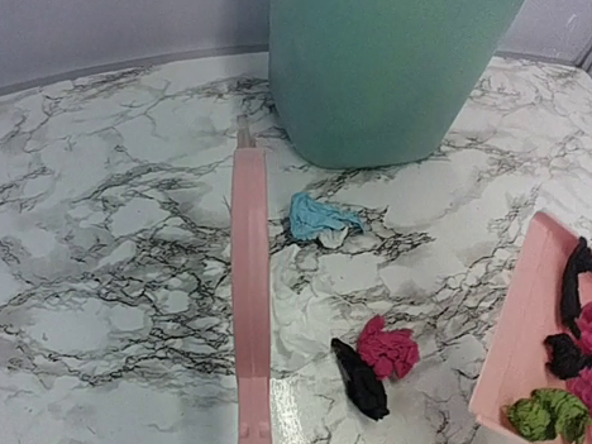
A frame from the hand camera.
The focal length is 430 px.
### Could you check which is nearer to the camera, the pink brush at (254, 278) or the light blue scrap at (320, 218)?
the pink brush

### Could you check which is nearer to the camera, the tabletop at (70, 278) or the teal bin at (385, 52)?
the teal bin

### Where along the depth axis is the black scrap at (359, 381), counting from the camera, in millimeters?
318 millimeters

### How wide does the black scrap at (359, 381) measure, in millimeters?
27 millimeters

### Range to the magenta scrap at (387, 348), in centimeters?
32.4 centimeters

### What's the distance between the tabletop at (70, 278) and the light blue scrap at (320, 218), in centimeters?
23.2 centimeters

